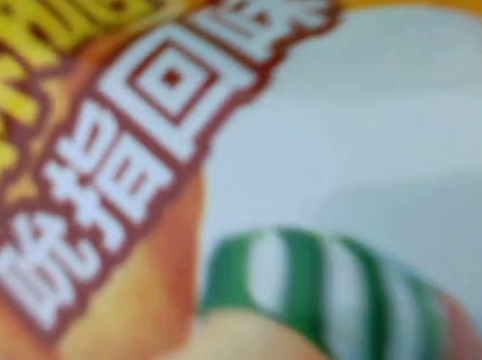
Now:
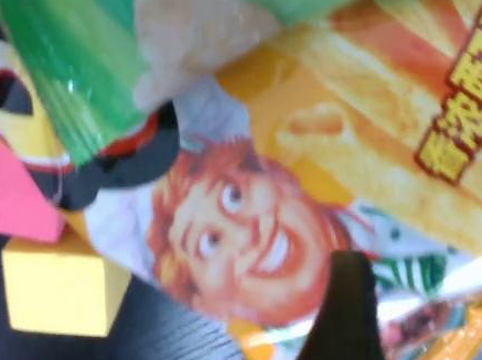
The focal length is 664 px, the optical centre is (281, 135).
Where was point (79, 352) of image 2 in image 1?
out of view
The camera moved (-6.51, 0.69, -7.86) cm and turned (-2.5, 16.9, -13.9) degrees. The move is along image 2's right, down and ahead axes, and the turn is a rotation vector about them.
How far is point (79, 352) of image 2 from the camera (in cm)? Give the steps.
Same point in image 1: out of view, so can't triangulate
Depth: about 28.9 cm
